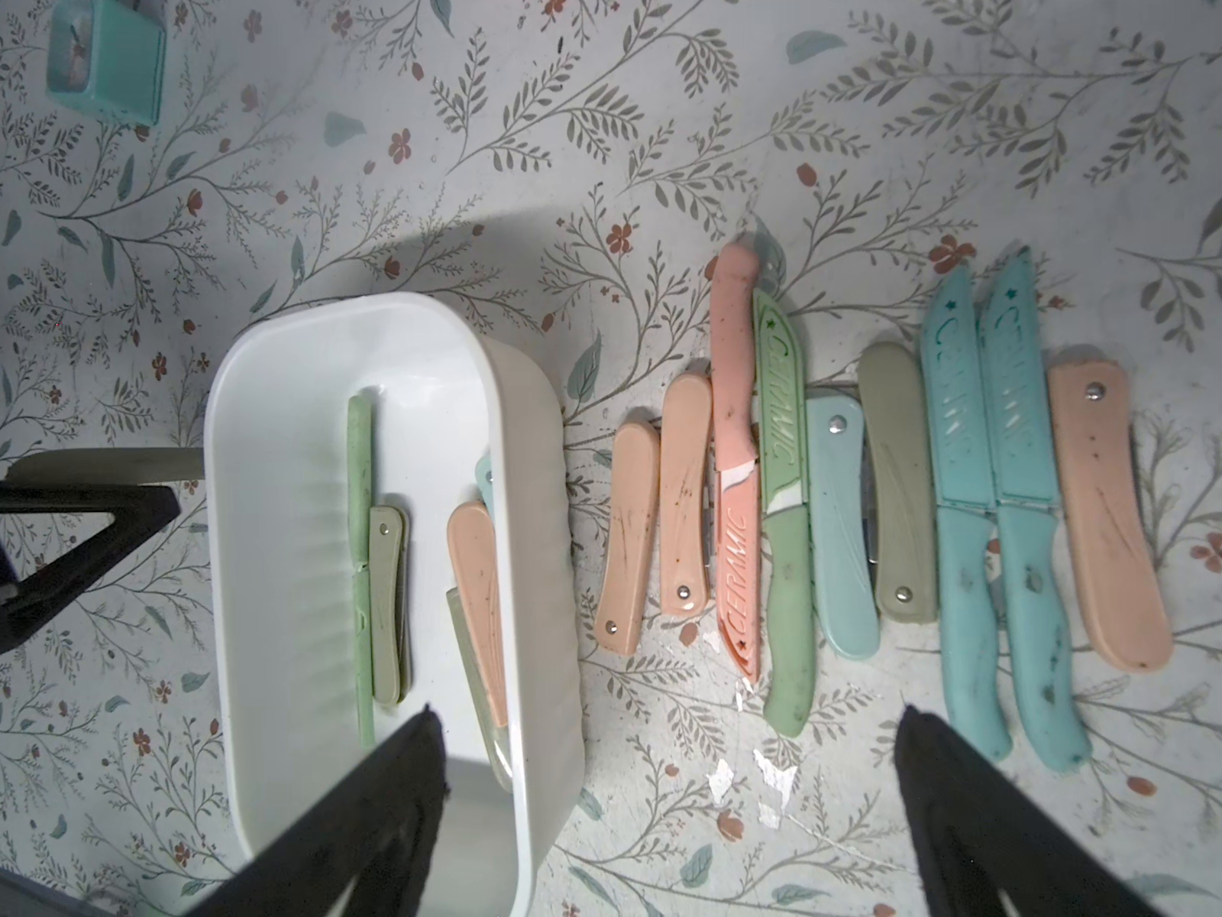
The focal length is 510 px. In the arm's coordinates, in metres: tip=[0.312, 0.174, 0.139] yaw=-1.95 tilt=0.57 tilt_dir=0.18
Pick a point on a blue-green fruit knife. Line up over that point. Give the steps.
Blue-green fruit knife: at (1026, 479)
Spot straight below the gripper: (778, 588)
Offset right in the picture: about 0.086 m
Offset up in the picture: about 0.043 m
Picture right, in the arm's axes = (cos(yaw), sin(yaw)) = (cos(-1.95), sin(-1.95)) = (-0.370, -0.929)
Picture up, in the arm's axes = (-sin(yaw), cos(yaw)) = (0.929, -0.370)
Move = offset right * picture right + offset up * picture up = 0.086 * (-0.370, -0.929) + 0.043 * (0.929, -0.370) = (0.008, -0.096) m
Goal = tip + move = (0.312, 0.174) + (0.008, -0.096) = (0.320, 0.078) m
Distance to move = sqrt(0.008^2 + (-0.096)^2) = 0.096 m
Already lined up (within 0.02 m)? 0.096 >= 0.02, so no
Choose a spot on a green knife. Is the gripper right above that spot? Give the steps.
Green knife: at (781, 361)
Spot straight below the gripper: (778, 588)
Offset right in the picture: about 0.000 m
Offset up in the picture: about 0.087 m
Picture right, in the arm's axes = (cos(yaw), sin(yaw)) = (cos(-1.95), sin(-1.95)) = (-0.370, -0.929)
Picture up, in the arm's axes = (-sin(yaw), cos(yaw)) = (0.929, -0.370)
Move = offset right * picture right + offset up * picture up = 0.000 * (-0.370, -0.929) + 0.087 * (0.929, -0.370) = (0.081, -0.032) m
Goal = tip + move = (0.312, 0.174) + (0.081, -0.032) = (0.393, 0.142) m
Distance to move = sqrt(0.081^2 + (-0.032)^2) = 0.087 m
Lined up (within 0.02 m)? 0.087 >= 0.02, so no
